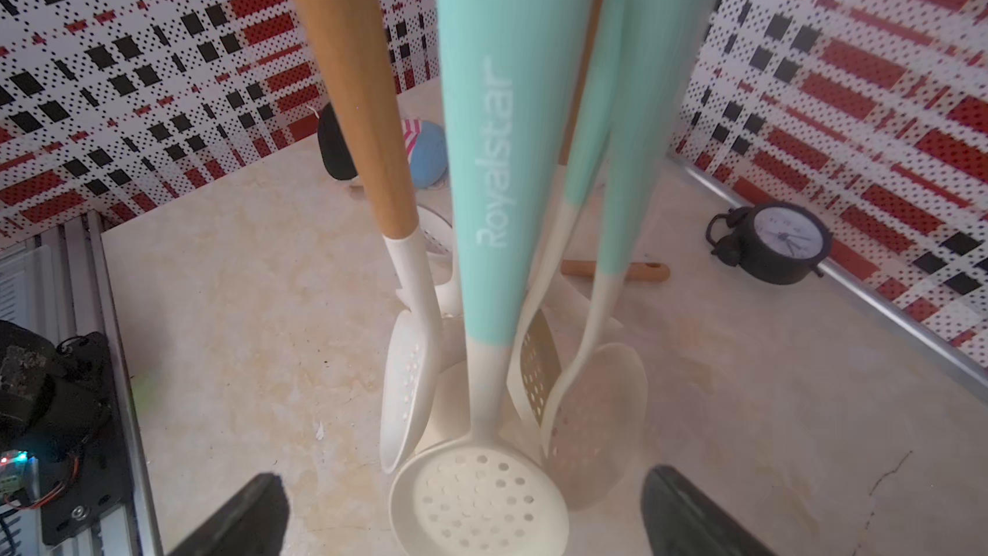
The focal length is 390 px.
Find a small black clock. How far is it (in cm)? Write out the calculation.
Pixel: (777, 245)
Opposite edges: (753, 276), (783, 202)
Apparent size = √((783 - 753)² + (276 - 202)²) = 80 px
Real size ≈ 9.0 cm
Distance = focal length × real size / apparent size = 390 × 9.0 / 80 = 43.9 cm
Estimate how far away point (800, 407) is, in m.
0.383
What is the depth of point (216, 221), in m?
0.562
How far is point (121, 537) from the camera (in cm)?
36.2
